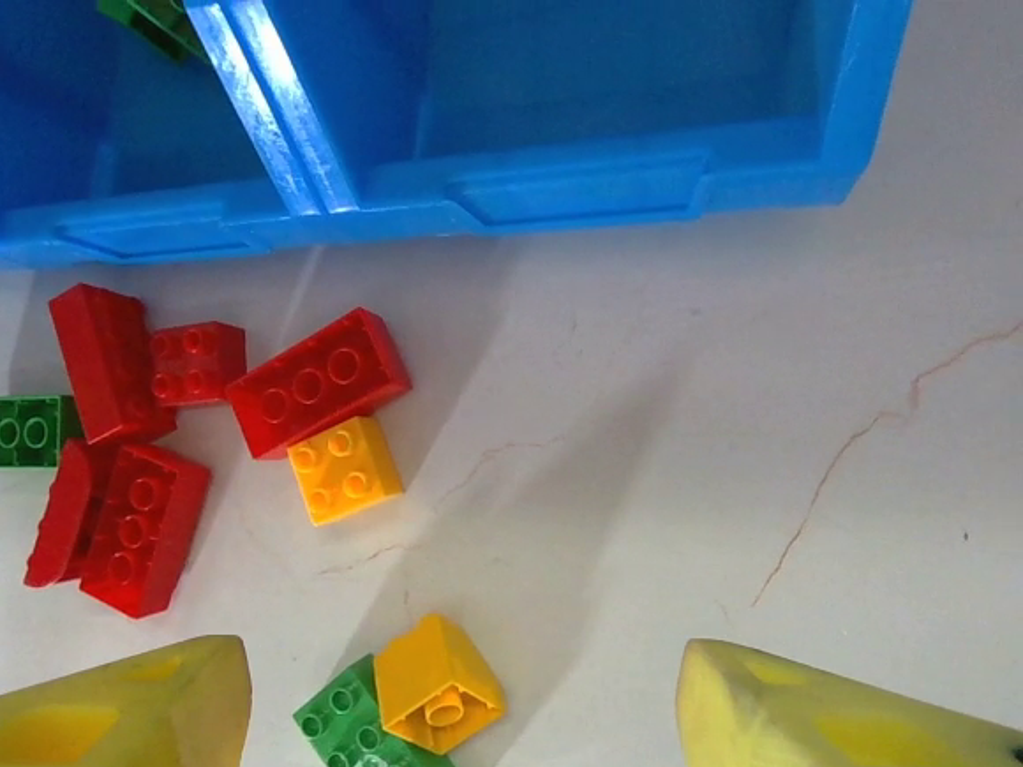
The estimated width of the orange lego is 4.1cm.
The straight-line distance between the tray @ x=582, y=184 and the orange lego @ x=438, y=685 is 16.3cm.
